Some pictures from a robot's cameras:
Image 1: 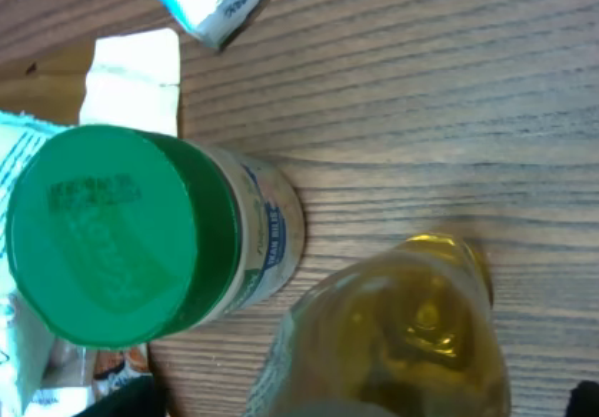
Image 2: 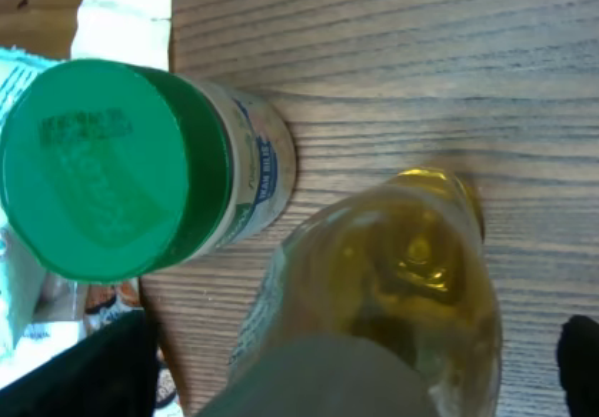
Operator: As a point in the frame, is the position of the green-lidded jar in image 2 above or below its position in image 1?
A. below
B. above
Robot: B
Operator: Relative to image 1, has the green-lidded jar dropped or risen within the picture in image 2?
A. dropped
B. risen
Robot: B
